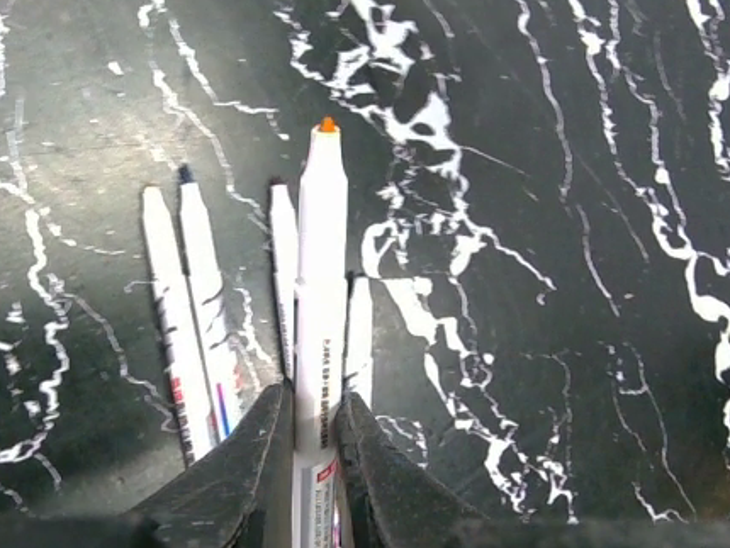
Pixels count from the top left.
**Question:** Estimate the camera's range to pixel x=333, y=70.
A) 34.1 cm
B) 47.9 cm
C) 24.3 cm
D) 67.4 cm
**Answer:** C

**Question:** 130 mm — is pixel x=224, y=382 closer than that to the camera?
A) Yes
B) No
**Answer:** B

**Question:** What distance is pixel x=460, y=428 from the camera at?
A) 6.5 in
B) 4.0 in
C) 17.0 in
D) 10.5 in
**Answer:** D

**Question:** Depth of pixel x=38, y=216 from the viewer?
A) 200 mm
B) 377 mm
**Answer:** A

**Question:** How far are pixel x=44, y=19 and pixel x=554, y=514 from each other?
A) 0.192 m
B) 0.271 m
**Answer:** B

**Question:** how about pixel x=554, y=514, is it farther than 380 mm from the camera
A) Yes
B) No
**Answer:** B

